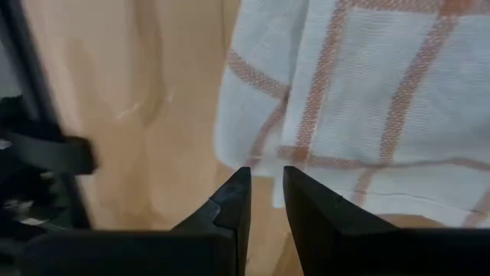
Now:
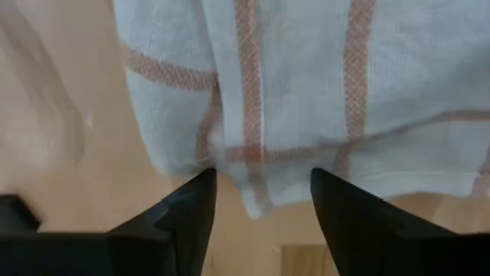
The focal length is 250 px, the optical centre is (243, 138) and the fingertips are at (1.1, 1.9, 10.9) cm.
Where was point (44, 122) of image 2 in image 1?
[134, 89]
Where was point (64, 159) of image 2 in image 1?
[137, 121]
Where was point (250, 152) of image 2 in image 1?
[299, 152]
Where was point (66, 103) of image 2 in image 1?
[159, 79]
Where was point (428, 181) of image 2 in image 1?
[429, 209]
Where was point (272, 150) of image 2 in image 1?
[316, 155]
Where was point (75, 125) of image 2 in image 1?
[158, 97]
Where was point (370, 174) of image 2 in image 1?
[385, 193]
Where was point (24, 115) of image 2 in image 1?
[122, 81]
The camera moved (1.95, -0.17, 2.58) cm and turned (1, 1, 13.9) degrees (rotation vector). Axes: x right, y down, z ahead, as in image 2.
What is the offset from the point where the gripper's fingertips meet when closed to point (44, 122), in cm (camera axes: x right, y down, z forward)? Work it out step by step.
In image 1: (134, 89)
Lens distortion: small
With the camera's turn undone = (134, 89) rotated by (-1, -1, -13.9) degrees = (121, 121)
Parallax in x = 121 - 44 = 77 px
Pixels from centre = 121 - 243 = -122 px
Depth = (focal length · move right - pixels from centre · move ahead) / parallax = (250 · 1.95 - (-122) · 2.58) / 77 = (487.5 - (-314.76)) / 77 = 802.26 / 77 = 10.4 cm
Right of the camera = (x - centre x) · depth / focal length = (44 - 243) · 10.4 / 250 = -8.3 cm
Down from the camera = (y - centre y) · depth / focal length = (122 - 138) · 10.4 / 250 = -0.7 cm
Offset = (right, down, depth) - fingertips = (-8.3, -0.7, 10.4) - (1.1, 1.9, 10.9) = (-9.4, -2.6, -0.5) cm
Between the fingers? no
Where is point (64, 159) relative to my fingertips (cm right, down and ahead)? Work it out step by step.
In image 1: (137, 121)
Lens distortion: small
With the camera's turn undone = (137, 121) rotated by (-1, -1, -13.9) degrees = (131, 152)
Parallax in x = 131 - 64 = 67 px
Pixels from centre = 131 - 243 = -112 px
Depth = (focal length · move right - pixels from centre · move ahead) / parallax = (250 · 1.95 - (-112) · 2.58) / 67 = (487.5 - (-288.96)) / 67 = 776.46 / 67 = 11.6 cm
Right of the camera = (x - centre x) · depth / focal length = (64 - 243) · 11.6 / 250 = -8.3 cm
Down from the camera = (y - centre y) · depth / focal length = (159 - 138) · 11.6 / 250 = 1.0 cm
Offset = (right, down, depth) - fingertips = (-8.3, 1.0, 11.6) - (1.1, 1.9, 10.9) = (-9.4, -0.9, 0.7) cm
Between the fingers? no
